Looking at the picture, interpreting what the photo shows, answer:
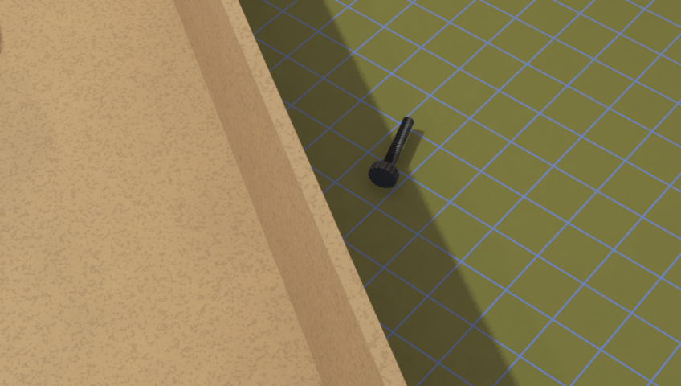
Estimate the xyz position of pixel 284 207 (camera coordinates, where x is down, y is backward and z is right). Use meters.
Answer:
(0.004, -0.356, -0.015)

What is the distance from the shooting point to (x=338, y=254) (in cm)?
31.1

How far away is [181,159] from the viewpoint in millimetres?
427

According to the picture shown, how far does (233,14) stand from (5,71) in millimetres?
124

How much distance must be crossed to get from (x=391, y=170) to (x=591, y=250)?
6.7cm

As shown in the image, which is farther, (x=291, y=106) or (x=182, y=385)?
(x=291, y=106)

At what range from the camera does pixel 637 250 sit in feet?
1.330

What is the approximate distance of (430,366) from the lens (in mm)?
379

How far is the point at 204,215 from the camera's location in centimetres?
41.2

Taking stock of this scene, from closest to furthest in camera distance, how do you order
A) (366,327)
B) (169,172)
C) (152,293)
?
(366,327)
(152,293)
(169,172)

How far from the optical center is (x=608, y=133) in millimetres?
437

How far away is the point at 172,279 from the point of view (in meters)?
0.396

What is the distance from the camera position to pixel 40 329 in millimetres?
385

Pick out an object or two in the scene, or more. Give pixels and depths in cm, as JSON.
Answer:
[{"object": "bolt", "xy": [386, 167], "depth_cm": 41.6}]

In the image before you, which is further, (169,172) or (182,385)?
(169,172)

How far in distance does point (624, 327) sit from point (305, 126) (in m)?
0.126

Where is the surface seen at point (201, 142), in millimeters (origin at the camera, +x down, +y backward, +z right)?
(-17, -432, -46)

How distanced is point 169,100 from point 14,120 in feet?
0.170
